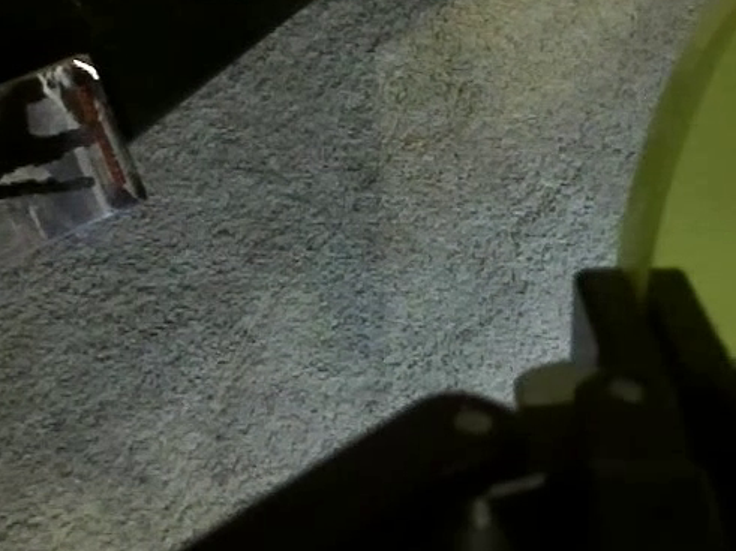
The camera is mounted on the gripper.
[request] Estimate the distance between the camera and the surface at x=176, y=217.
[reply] Roughly 4.1 feet from the viewpoint.
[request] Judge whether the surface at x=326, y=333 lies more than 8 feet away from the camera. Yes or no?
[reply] no
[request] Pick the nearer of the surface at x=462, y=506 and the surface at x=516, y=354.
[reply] That would be the surface at x=462, y=506.
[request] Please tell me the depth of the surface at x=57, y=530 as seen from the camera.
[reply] Approximately 4.1 feet.
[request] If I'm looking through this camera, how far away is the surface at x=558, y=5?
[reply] I'd say 4.5 feet.
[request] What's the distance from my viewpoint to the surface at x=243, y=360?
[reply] 4.3 feet from the camera.
